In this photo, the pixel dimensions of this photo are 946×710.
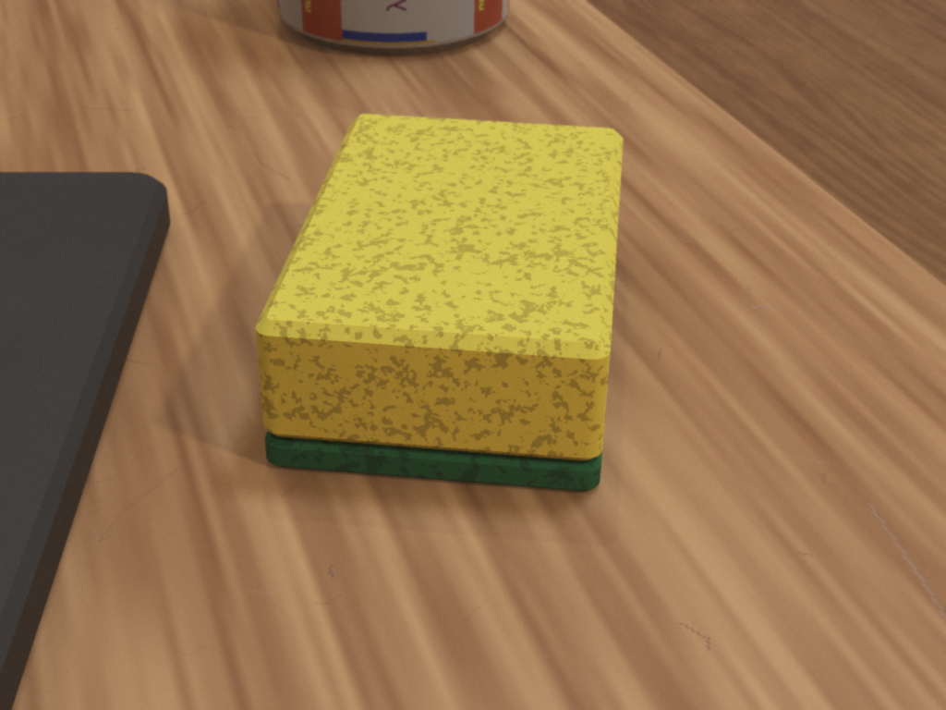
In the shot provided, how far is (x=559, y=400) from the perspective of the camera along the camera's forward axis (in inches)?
9.26

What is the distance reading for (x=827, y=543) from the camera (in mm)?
235

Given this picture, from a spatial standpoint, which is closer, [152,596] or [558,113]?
[152,596]

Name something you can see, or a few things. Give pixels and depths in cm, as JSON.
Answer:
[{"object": "sponge", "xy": [449, 306], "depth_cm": 24.0}]

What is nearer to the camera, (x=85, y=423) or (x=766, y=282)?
(x=85, y=423)

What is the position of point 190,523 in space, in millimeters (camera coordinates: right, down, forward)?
(-48, 29, 237)

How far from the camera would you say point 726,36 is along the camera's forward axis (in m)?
2.201

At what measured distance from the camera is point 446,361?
233mm

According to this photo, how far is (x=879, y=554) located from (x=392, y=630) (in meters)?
0.083

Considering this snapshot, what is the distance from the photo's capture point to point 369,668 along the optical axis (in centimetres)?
20.9

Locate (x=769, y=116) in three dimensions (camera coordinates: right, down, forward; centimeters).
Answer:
(41.0, -33.1, 193.5)

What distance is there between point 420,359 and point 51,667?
7.5 cm

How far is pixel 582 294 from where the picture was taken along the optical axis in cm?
24.4

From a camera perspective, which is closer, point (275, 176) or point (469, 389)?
point (469, 389)

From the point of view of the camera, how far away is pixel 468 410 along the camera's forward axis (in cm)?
23.8

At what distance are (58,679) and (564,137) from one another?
0.156m

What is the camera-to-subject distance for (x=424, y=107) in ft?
1.281

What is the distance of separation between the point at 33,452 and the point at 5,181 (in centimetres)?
10.8
